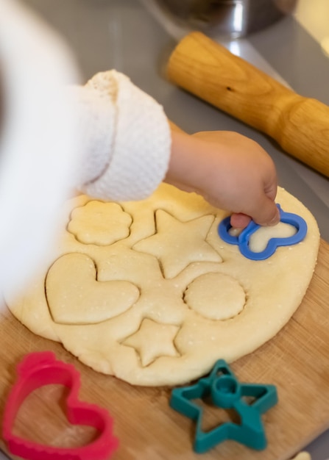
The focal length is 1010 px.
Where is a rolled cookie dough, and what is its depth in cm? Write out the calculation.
Position in the image: (164, 288)
Edge pixels: (7, 299), (312, 272)
Size in the image = √((312 - 7)² + (299 - 272)²) = 306 px
True size ≈ 24.7 cm
Depth = focal length × true size / size in the image = 1010 × 24.7 / 306 = 81.5 cm
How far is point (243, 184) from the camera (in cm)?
76.9
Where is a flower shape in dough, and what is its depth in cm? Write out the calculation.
Position in the image: (101, 223)
Edge pixels: (68, 223), (131, 223)
Size in the image = 131 - 68 = 63 px
True size ≈ 5.4 cm
Depth = focal length × true size / size in the image = 1010 × 5.4 / 63 = 86.6 cm
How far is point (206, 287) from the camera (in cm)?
81.4
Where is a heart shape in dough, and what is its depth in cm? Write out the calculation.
Position in the image: (85, 292)
Edge pixels: (46, 281), (132, 305)
Size in the image = √((132 - 46)² + (305 - 281)²) = 89 px
True size ≈ 7.2 cm
Depth = focal length × true size / size in the image = 1010 × 7.2 / 89 = 81.7 cm
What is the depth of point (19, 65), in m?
0.652
